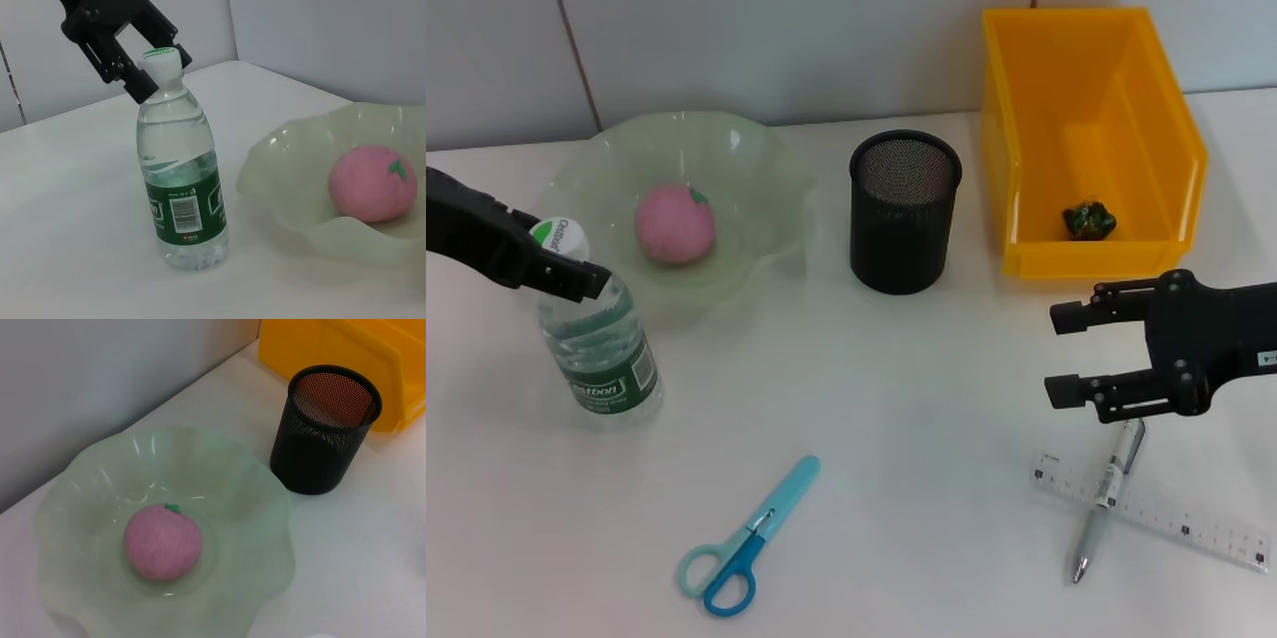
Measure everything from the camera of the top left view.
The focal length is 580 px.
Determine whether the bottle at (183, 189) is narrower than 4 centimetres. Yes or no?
no
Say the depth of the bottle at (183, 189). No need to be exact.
44 centimetres
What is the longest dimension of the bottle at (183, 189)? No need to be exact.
18 centimetres
